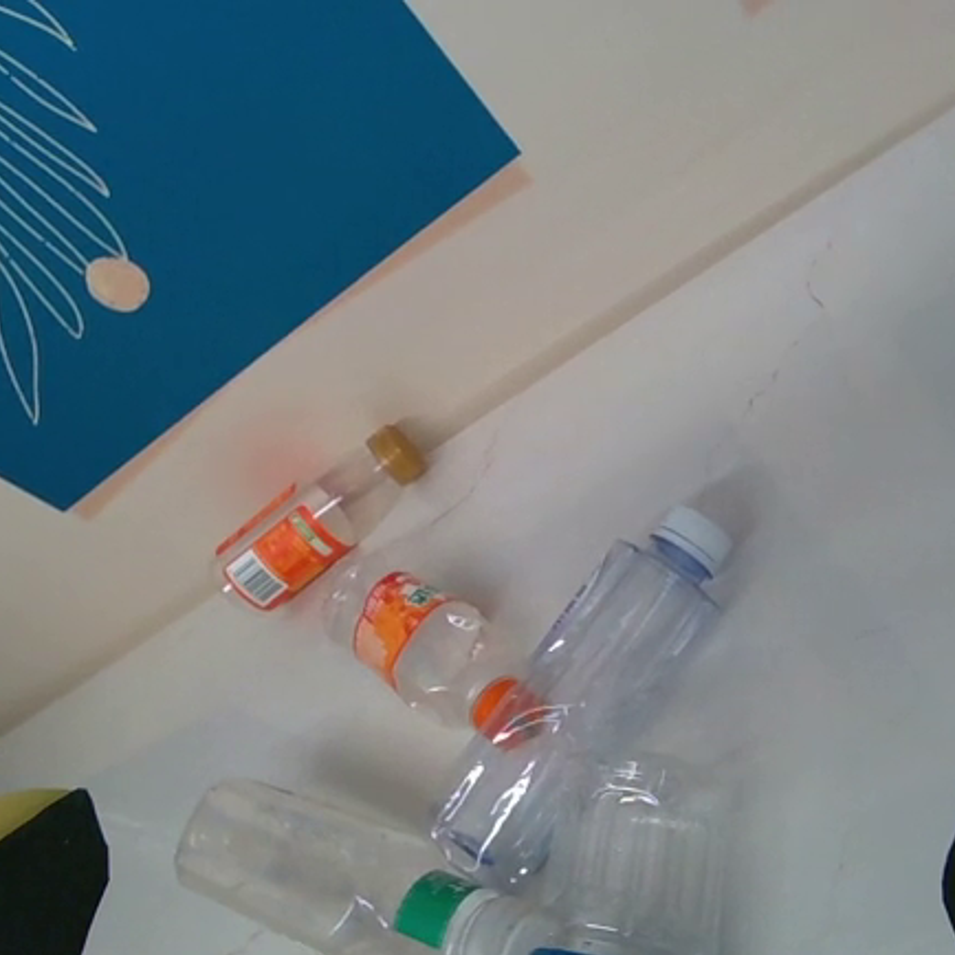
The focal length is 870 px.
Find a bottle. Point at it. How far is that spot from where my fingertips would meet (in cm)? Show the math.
Where the fingertips would meet: at (525, 836), depth ≈ 9.4 cm
Bottle: at (313, 522), depth ≈ 56.5 cm
Ahead = object depth - fingertip depth = 56.5 - 9.4 = 47.1 cm
Right of the fingertips ≈ -13.2 cm
Down from the fingertips ≈ -3.7 cm
Distance = √(ahead² + right² + down²) = √(47.1² + (-13.2)² + (-3.7)²) = 49.1 cm
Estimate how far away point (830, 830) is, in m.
0.314
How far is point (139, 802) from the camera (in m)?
0.606
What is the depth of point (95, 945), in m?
0.553
